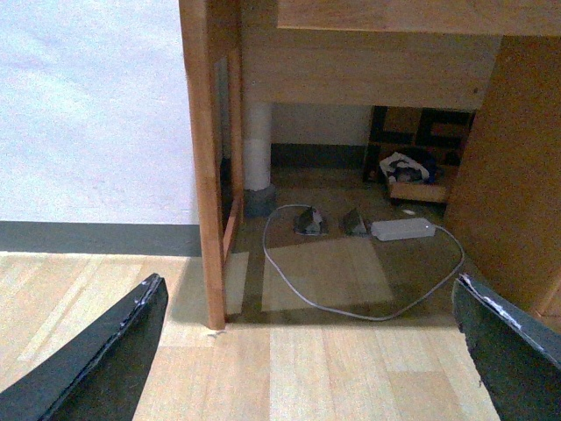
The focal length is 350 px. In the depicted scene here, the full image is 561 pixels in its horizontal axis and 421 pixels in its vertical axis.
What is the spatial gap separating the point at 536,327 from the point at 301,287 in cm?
83.7

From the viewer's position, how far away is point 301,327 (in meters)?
0.790

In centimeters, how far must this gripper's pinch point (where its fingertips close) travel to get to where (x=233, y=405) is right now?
62.0

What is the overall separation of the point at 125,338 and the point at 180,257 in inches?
38.22

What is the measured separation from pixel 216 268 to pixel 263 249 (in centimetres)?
33.9

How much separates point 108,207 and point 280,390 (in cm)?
64.5

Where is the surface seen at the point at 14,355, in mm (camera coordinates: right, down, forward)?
(-540, 285, 705)

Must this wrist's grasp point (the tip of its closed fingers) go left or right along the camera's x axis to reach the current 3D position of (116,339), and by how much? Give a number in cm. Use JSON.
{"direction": "left", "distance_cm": 4.4}

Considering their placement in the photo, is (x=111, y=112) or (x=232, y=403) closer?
(x=232, y=403)

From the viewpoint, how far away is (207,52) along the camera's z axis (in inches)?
18.56

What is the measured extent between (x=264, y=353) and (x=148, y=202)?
0.500m

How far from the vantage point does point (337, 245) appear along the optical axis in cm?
103.5

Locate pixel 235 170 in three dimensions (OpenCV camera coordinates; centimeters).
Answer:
(-13.0, -13.1, 102.1)

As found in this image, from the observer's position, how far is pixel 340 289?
2.928 feet

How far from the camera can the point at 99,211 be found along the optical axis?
0.943 meters

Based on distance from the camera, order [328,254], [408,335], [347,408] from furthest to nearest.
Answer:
[328,254] → [408,335] → [347,408]

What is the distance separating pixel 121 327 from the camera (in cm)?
7.7

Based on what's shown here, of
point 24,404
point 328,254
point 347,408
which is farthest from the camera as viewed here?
point 328,254

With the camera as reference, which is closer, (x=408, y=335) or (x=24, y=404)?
(x=24, y=404)

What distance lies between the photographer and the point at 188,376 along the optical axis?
67.1 cm

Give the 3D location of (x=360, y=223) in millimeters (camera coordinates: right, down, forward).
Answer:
(249, 23, 1085)

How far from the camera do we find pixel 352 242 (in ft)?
3.434

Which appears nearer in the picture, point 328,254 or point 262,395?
point 262,395

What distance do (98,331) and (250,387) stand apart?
654 mm

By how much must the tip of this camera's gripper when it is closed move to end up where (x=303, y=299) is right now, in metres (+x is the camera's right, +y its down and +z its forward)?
(0.049, 0.185, 0.761)

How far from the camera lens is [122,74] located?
748 millimetres

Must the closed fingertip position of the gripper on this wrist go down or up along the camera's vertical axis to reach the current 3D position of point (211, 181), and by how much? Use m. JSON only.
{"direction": "up", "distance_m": 0.077}
